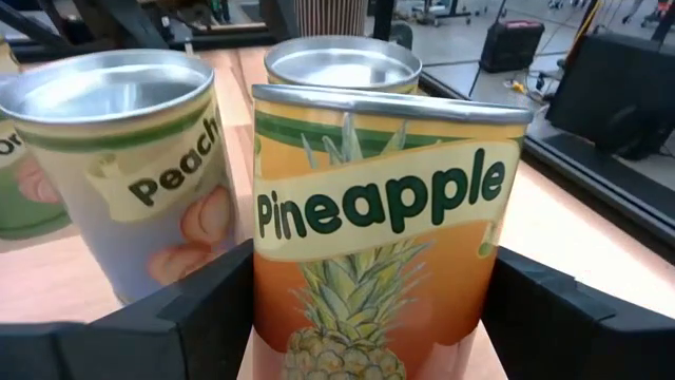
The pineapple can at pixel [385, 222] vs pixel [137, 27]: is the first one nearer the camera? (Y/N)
Y
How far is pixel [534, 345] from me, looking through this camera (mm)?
74 millimetres, roughly.
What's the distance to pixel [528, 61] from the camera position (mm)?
Roughly 3184 millimetres.
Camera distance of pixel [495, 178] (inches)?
2.8 inches, roughly.
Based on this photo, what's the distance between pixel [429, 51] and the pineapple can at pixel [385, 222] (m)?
3.982 metres or so.
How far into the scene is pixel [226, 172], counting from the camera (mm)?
Pixel [226, 172] sits about 145 millimetres away.
